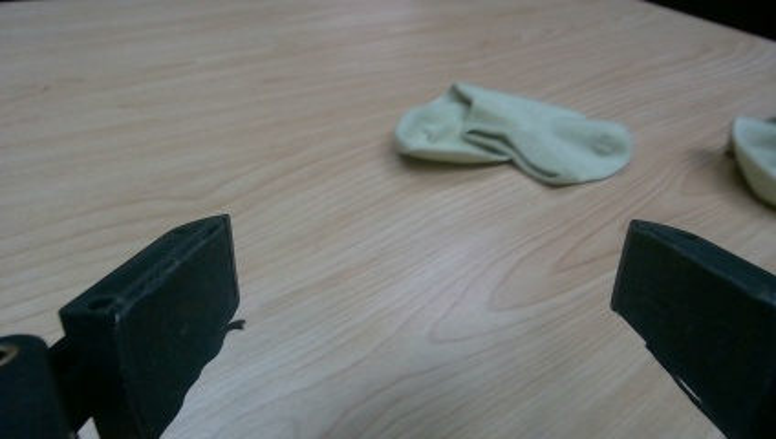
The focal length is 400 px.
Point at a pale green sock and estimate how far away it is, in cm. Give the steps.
Location: (480, 125)
Edges: (404, 113), (629, 157)
Size in the image = √((629 − 404)² + (157 − 113)²) = 229 px
Physical size ≈ 13.3 cm
Depth = focal length × physical size / size in the image = 400 × 13.3 / 229 = 23.2 cm
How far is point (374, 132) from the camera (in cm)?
24.4
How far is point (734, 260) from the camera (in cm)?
7.0
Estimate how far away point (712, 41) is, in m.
0.427
